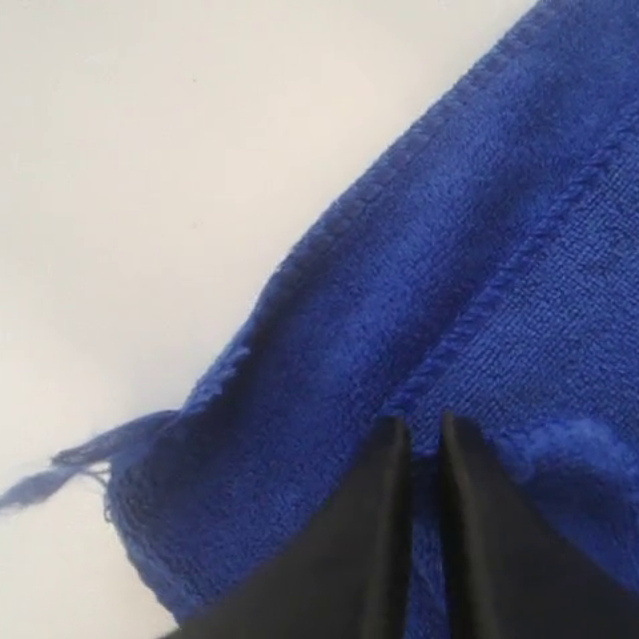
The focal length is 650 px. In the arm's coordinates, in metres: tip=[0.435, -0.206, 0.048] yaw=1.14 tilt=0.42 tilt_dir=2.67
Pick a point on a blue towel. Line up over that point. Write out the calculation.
Blue towel: pixel (590, 258)
Spot straight below the gripper: (422, 457)
Error right in the image ≈ 0.034 m
Error up in the image ≈ 0.040 m
Image right, in the arm's axes = (cos(yaw), sin(yaw)) = (cos(1.14), sin(1.14)) = (0.418, 0.909)
Image up, in the arm's axes = (-sin(yaw), cos(yaw)) = (-0.909, 0.418)
Move = error right × image right + error up × image up = 0.034 × (0.418, 0.909) + 0.040 × (-0.909, 0.418) = (-0.022, 0.048) m
New position = tip + move = (0.435, -0.206) + (-0.022, 0.048) = (0.413, -0.158) m
Distance to move = √((-0.022)² + 0.048²) = 0.053 m
Lined up before the move (within 0.02 m)? 0.053 ≥ 0.02, so no
